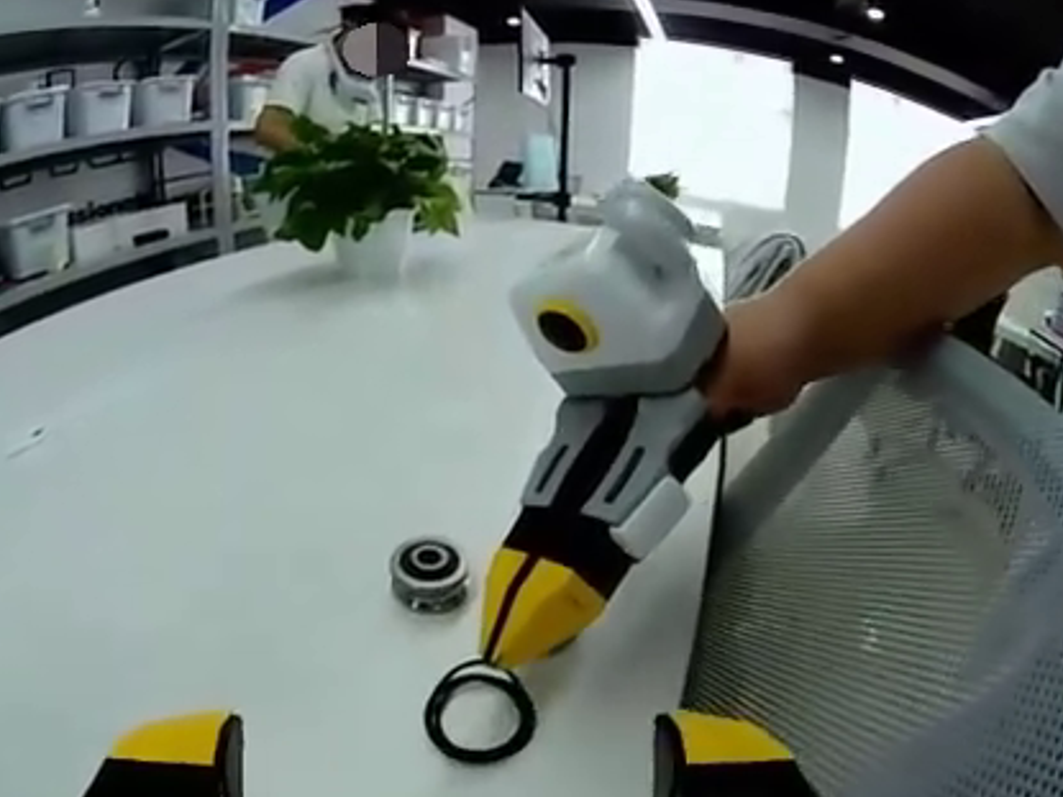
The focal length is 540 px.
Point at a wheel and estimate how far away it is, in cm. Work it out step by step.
Position in the image: (426, 575)
Edges: (390, 576), (467, 576)
Size in pixels = 467 − 390 = 77 px
Real size ≈ 4.0 cm
Distance from the camera = focal length × real size / size in pixels = 540 × 4.0 / 77 = 28.1 cm
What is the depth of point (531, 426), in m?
0.46
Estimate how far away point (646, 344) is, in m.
0.20
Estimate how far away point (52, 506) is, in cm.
33.0
